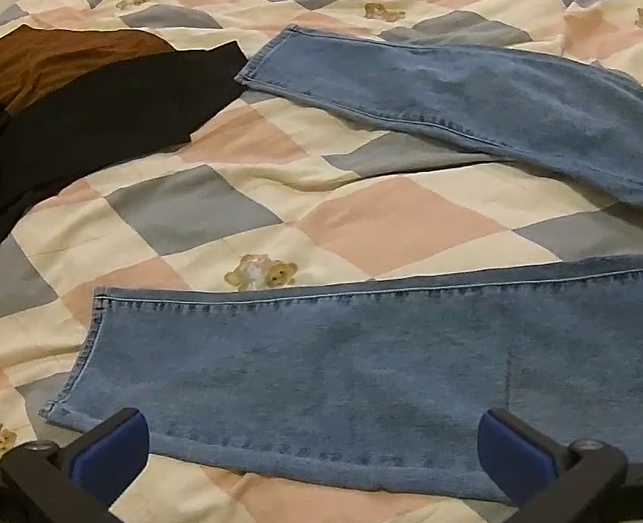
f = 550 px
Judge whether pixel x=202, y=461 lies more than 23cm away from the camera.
yes
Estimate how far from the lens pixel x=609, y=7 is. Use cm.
69.5cm
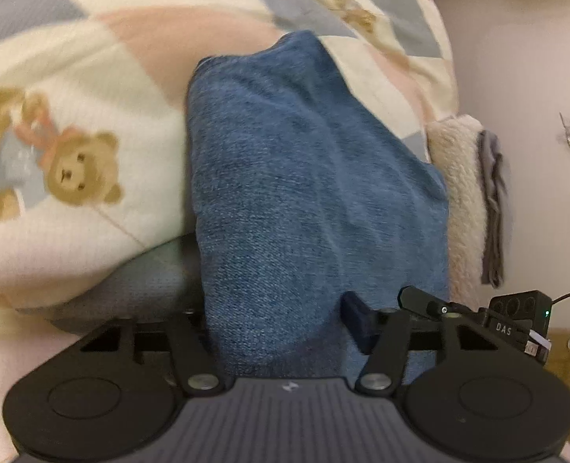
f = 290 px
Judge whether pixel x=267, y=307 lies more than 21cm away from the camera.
no
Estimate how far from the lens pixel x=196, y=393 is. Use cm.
5.8cm
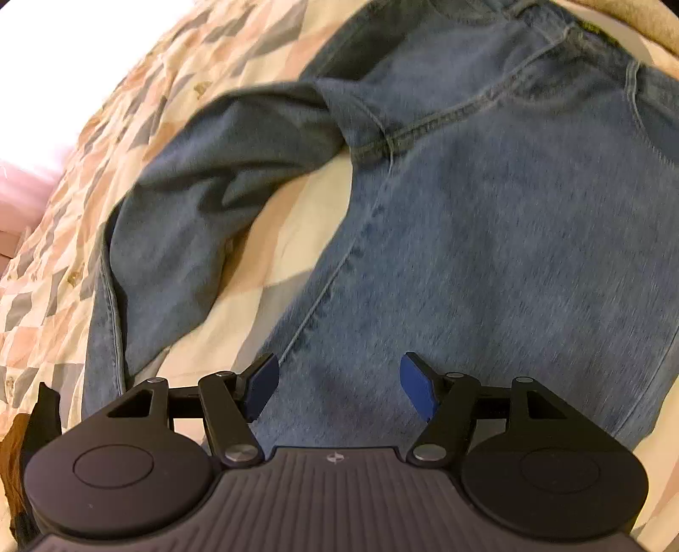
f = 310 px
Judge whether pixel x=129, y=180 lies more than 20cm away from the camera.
yes
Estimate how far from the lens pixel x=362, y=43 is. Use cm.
25.0cm
